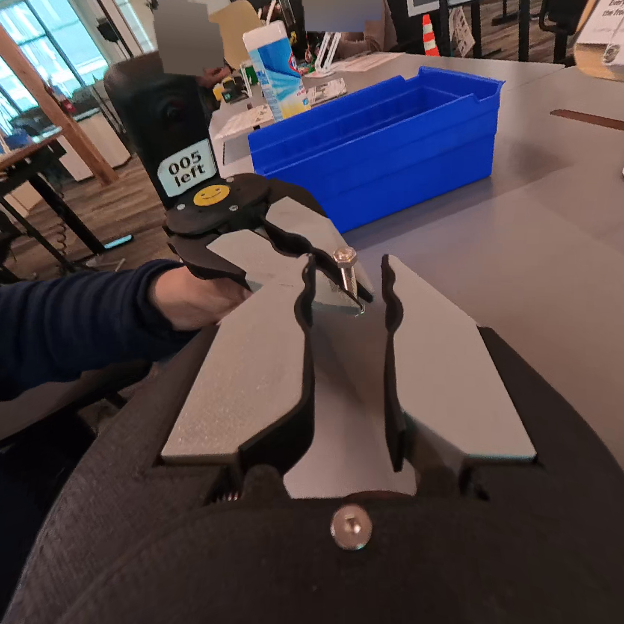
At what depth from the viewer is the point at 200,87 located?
6.718 feet

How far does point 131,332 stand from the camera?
35.3 cm

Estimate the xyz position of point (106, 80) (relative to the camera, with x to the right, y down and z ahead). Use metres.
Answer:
(-0.104, -0.121, 0.184)

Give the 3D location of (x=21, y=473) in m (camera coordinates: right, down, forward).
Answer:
(-0.271, 0.150, 0.375)

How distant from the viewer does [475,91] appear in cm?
36.0

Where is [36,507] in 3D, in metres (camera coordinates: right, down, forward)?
(-0.243, 0.173, 0.356)

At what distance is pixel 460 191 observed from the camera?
38.5 centimetres

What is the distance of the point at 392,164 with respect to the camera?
13.99 inches

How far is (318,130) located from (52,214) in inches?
196.36

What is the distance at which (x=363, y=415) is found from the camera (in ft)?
0.772

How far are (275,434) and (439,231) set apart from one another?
33.0 centimetres

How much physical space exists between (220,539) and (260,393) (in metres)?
0.029

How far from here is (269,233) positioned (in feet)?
0.726

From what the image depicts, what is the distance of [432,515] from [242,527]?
0.091 ft

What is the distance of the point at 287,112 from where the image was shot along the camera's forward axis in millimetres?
706

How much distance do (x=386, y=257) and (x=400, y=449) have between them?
0.251 ft

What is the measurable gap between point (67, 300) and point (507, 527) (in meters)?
0.410

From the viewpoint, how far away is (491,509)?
2.01 inches
